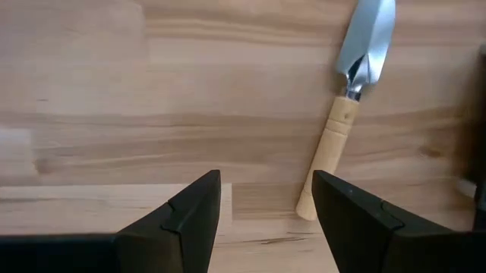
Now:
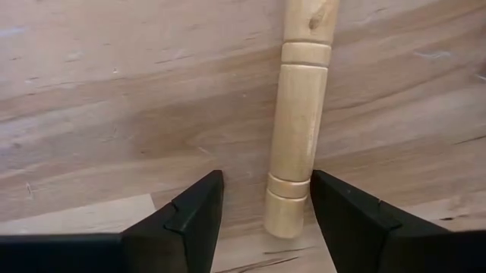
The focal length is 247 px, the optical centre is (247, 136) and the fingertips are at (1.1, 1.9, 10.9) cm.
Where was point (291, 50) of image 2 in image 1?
[333, 124]
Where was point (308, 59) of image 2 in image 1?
[340, 130]
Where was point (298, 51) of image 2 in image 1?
[336, 125]
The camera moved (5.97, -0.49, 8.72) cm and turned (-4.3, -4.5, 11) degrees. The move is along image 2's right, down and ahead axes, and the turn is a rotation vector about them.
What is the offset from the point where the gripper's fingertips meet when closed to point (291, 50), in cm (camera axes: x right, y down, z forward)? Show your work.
Same point in image 1: (333, 124)
Lens distortion: small
Corrected for the turn = (333, 124) rotated by (4.3, 4.5, -11) degrees = (350, 86)
Shift in x = 350 - 291 = 59 px
Pixels from centre = 350 - 247 = 103 px
Depth = (focal length · move right - pixels from centre · move ahead) / shift = (247 · 5.97 - 103 · 8.72) / 59 = (1474.59 - 898.16) / 59 = 576.43 / 59 = 9.8 cm
Right of the camera = (x - centre x) · depth / focal length = (291 - 247) · 9.8 / 247 = 1.7 cm
Down from the camera = (y - centre y) · depth / focal length = (50 - 136) · 9.8 / 247 = -3.4 cm
Offset = (right, down, depth) - fingertips = (1.7, -3.4, 9.8) - (1.1, 1.9, 10.9) = (0.6, -5.3, -1.1) cm
Between the fingers? no
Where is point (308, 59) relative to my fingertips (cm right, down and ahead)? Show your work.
Same point in image 1: (340, 130)
Lens distortion: small
Corrected for the turn = (340, 130) rotated by (4.3, 4.5, -11) degrees = (359, 91)
Shift in x = 359 - 308 = 51 px
Pixels from centre = 359 - 247 = 112 px
Depth = (focal length · move right - pixels from centre · move ahead) / shift = (247 · 5.97 - 112 · 8.72) / 51 = (1474.59 - 976.64) / 51 = 497.95 / 51 = 9.8 cm
Right of the camera = (x - centre x) · depth / focal length = (308 - 247) · 9.8 / 247 = 2.4 cm
Down from the camera = (y - centre y) · depth / focal length = (59 - 136) · 9.8 / 247 = -3.1 cm
Offset = (right, down, depth) - fingertips = (2.4, -3.1, 9.8) - (1.1, 1.9, 10.9) = (1.3, -5.0, -1.1) cm
Between the fingers? no
